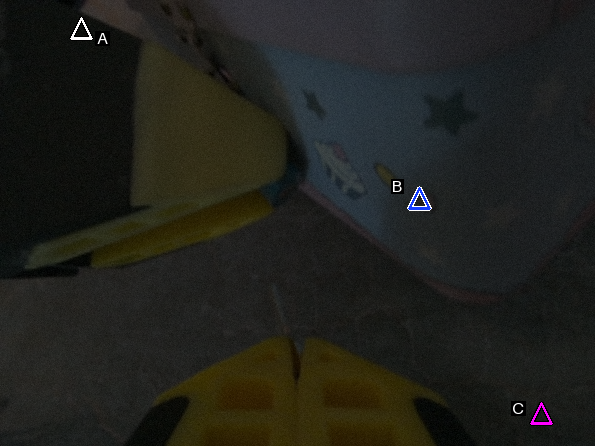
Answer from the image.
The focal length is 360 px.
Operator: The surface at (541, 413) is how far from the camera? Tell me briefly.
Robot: The camera is separated from the surface at (541, 413) by 3.8 in.
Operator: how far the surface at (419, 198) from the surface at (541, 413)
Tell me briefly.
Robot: The 3D distance between the surface at (419, 198) and the surface at (541, 413) comes to 3.1 in.
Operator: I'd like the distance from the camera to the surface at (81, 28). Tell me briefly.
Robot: The camera sees the surface at (81, 28) at a depth of 3.0 in.
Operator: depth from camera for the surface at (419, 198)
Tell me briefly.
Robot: The distance from the camera to the surface at (419, 198) is 2.6 in.
